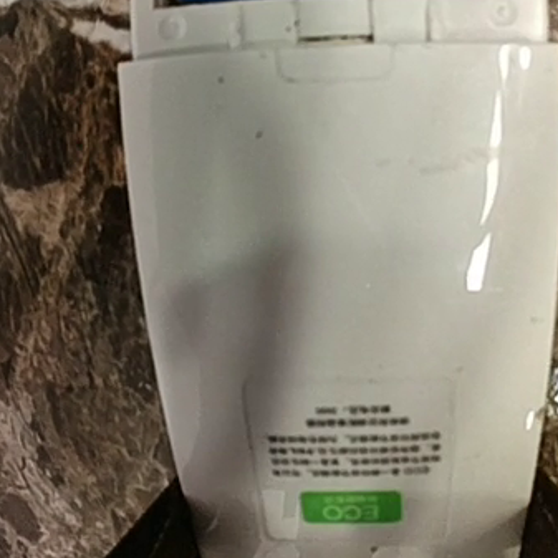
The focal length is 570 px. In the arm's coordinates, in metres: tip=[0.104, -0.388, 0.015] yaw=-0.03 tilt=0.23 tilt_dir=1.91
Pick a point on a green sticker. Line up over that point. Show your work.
Green sticker: at (322, 507)
Going straight down, the gripper lands at: (360, 500)
Offset right in the picture ≈ -0.004 m
Offset up in the picture ≈ 0.012 m
Picture right, in the arm's axes = (cos(yaw), sin(yaw)) = (cos(-0.03), sin(-0.03)) = (1.000, -0.030)
Picture up, in the arm's axes = (-sin(yaw), cos(yaw)) = (0.030, 1.000)
Move = offset right * picture right + offset up * picture up = -0.004 * (1.000, -0.030) + 0.012 * (0.030, 1.000) = (-0.004, 0.012) m
Target = tip + move = (0.104, -0.388) + (-0.004, 0.012) = (0.100, -0.376) m
Distance to move = sqrt((-0.004)^2 + 0.012^2) = 0.013 m
Lined up already (within 0.02 m)? 0.013 < 0.02, so yes
